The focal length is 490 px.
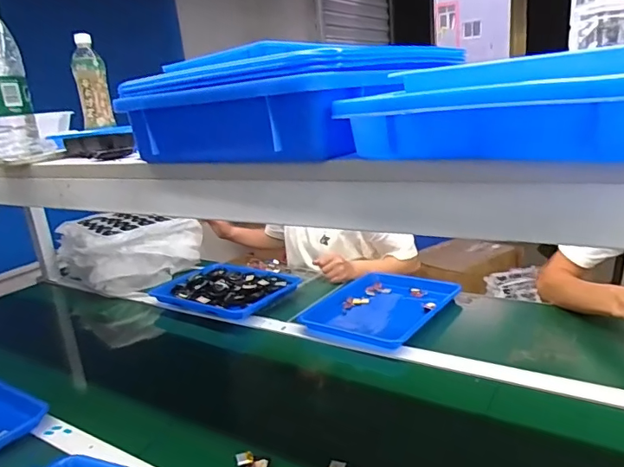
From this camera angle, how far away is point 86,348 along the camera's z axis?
1514 mm

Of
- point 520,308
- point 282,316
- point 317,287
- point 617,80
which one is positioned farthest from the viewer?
point 317,287

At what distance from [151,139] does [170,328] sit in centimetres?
88.9

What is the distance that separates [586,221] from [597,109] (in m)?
0.093

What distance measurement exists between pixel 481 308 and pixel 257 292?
0.495 m

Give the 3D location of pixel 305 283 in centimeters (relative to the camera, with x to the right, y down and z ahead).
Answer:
(-1.8, 12.8, 125.1)

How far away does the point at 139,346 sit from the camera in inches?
68.90

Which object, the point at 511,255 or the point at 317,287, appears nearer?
the point at 317,287

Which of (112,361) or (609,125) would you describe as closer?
(609,125)

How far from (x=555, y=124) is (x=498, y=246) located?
2403 millimetres

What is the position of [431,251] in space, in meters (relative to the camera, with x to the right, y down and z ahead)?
(0.637, 0.095, 2.595)

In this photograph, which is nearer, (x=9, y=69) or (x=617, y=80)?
(x=617, y=80)

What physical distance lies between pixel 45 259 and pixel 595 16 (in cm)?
145.0

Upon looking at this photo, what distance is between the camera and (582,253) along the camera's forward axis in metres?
0.981

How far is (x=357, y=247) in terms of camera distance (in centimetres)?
131.0

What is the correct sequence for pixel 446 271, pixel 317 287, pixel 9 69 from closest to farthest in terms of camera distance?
pixel 9 69, pixel 317 287, pixel 446 271

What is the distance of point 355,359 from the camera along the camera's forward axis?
1338 millimetres

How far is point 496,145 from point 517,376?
59.6 cm

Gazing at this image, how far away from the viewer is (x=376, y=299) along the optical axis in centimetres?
109.0

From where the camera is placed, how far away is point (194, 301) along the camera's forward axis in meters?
1.106

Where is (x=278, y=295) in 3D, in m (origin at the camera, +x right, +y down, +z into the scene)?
(-0.077, 0.140, 1.100)

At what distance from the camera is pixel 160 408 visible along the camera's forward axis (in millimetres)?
1909

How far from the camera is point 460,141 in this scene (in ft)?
1.001
